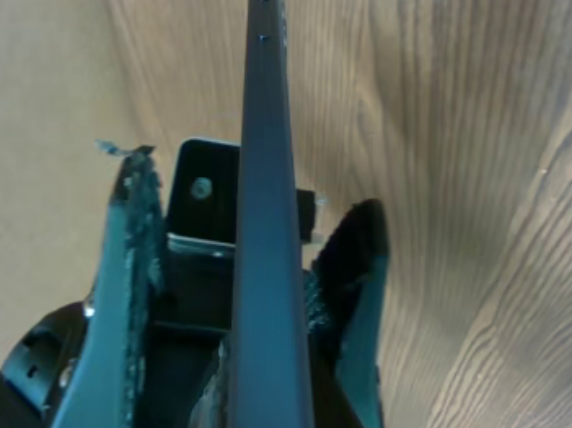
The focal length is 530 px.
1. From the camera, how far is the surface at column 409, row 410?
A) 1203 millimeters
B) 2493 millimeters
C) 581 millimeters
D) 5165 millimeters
C) 581 millimeters
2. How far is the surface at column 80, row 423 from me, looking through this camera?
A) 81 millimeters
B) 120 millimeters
B) 120 millimeters
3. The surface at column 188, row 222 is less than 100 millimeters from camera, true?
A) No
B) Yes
A) No
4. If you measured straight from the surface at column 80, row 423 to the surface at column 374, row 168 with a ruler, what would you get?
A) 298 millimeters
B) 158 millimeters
A) 298 millimeters
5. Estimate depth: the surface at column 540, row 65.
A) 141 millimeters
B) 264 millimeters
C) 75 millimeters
B) 264 millimeters
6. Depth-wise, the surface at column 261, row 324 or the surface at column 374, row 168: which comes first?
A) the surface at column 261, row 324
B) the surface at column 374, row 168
A) the surface at column 261, row 324
